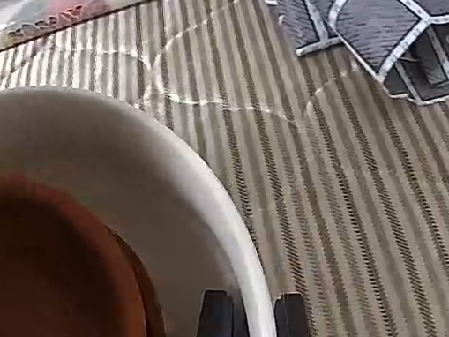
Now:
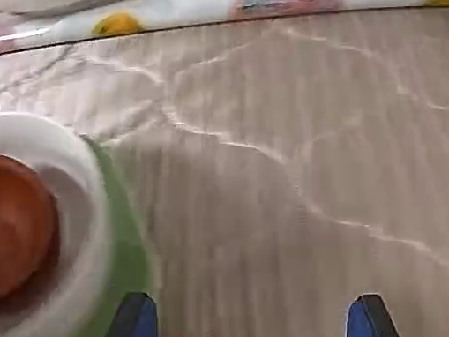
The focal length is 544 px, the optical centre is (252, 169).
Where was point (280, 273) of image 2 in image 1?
hidden
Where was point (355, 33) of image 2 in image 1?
[123, 34]
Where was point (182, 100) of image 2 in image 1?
out of view
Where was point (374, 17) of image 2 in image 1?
[144, 10]
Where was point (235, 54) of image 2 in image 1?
[13, 80]
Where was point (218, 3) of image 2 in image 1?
out of view
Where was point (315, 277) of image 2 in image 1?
hidden
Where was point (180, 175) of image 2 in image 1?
out of view
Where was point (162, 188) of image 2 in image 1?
out of view
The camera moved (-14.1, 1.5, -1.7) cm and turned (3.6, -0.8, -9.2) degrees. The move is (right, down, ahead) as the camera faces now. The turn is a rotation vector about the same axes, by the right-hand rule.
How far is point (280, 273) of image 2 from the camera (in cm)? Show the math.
Same point in image 1: hidden, so can't triangulate
Depth ≈ 26.0 cm
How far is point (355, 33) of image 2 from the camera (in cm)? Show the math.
Same point in image 1: (123, 34)
Lens distortion: too large to triangulate
Depth ≈ 37.4 cm
